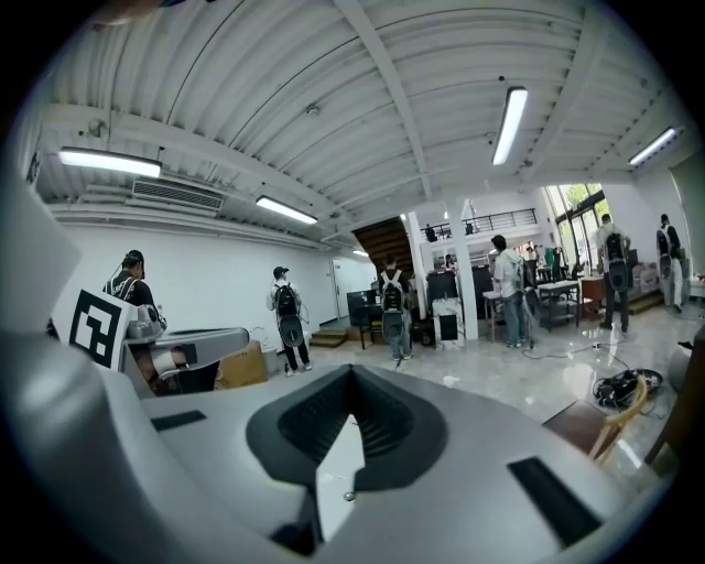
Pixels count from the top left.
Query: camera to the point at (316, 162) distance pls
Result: Roughly 1840 millimeters.
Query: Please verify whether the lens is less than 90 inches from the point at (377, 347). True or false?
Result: False.
